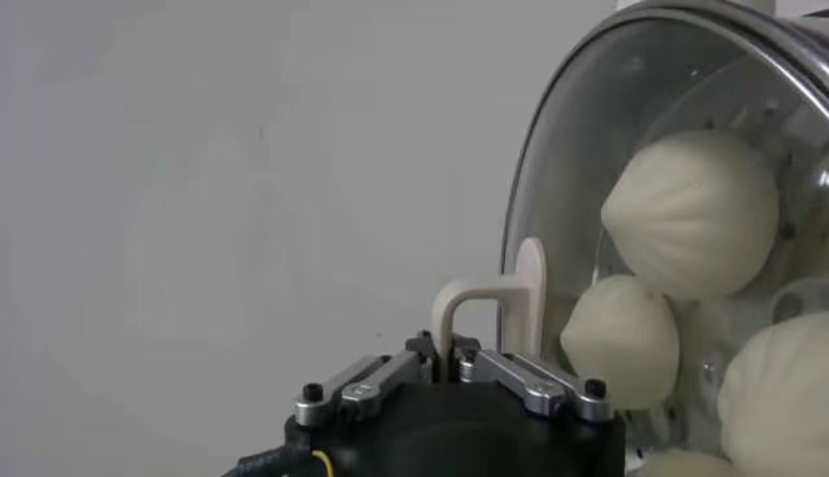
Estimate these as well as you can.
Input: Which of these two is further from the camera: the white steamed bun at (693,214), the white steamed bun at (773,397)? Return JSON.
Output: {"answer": "white steamed bun at (693,214)"}
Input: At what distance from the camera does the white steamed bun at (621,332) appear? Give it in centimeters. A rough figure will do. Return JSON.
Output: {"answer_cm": 23}
